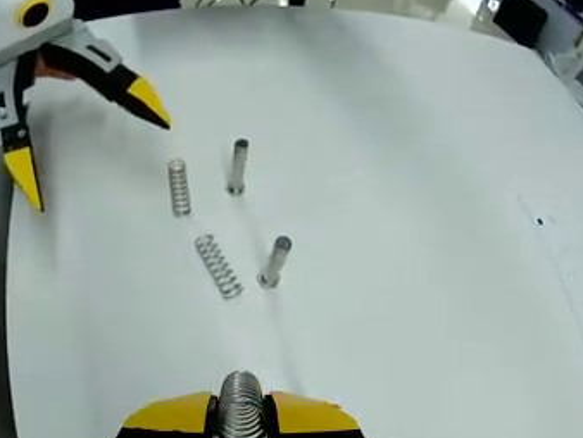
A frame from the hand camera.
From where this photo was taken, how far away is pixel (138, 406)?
Roughly 0.204 m
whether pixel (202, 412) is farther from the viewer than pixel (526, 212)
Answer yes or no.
No
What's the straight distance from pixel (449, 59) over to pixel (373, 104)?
Roughly 0.287 m
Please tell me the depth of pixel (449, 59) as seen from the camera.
Roughly 0.590 m
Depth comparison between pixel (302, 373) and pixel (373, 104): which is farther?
Pixel (373, 104)
